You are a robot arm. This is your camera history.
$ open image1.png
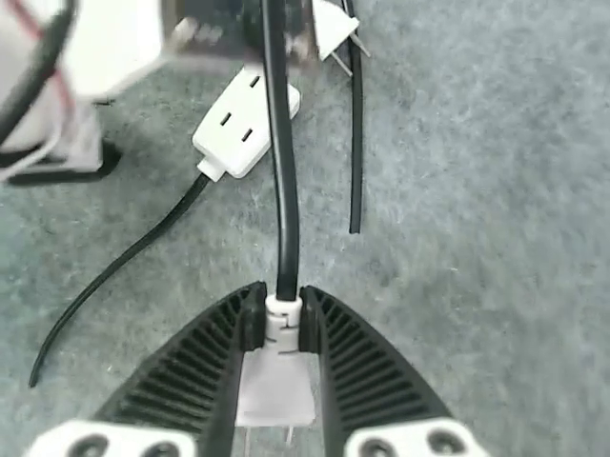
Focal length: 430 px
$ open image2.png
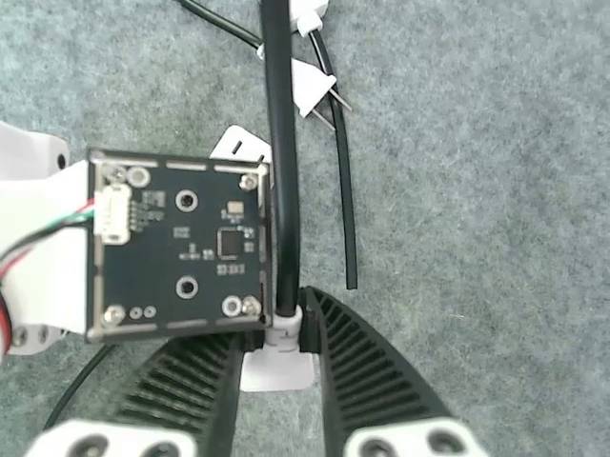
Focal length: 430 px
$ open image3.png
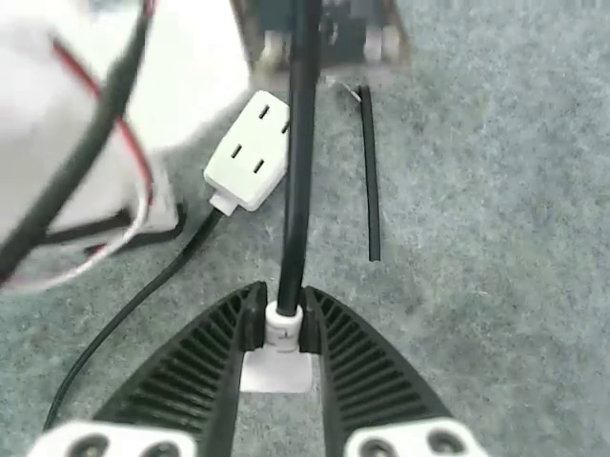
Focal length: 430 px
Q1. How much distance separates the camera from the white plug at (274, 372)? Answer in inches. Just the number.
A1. 5.0

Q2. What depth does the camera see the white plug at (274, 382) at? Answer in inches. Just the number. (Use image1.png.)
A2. 4.8

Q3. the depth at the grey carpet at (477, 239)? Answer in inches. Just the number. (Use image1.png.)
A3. 9.0

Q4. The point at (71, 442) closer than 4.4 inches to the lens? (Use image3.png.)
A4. yep

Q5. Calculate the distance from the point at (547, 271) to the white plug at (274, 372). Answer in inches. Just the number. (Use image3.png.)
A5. 6.4

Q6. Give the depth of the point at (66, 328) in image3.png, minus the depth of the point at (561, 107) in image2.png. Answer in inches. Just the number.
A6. -1.3

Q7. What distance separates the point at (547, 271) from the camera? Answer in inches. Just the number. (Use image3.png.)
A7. 8.6

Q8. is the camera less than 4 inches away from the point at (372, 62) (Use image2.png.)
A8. nope

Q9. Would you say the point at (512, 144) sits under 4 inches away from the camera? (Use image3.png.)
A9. nope

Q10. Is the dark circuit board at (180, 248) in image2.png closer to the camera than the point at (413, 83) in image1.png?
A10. yep

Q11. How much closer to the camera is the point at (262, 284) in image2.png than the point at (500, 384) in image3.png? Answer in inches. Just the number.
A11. 4.1

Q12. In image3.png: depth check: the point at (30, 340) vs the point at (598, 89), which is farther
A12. point at (598, 89)

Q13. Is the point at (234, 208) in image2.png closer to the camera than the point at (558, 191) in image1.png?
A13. yep

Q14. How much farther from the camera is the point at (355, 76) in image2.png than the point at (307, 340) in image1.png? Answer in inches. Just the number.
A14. 4.4

